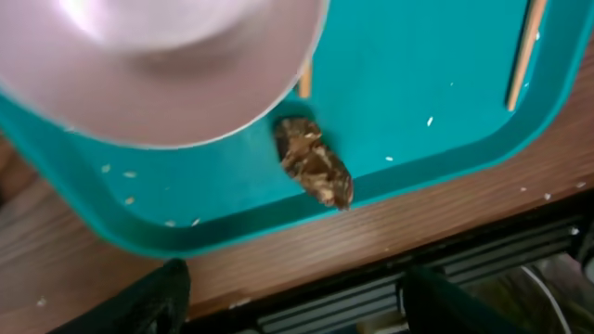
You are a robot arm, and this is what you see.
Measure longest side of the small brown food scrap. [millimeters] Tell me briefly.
close to 65 mm
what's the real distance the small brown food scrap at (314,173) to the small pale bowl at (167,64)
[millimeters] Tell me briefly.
About 94 mm.
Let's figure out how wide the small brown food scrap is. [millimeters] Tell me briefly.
About 29 mm, judging by the image.
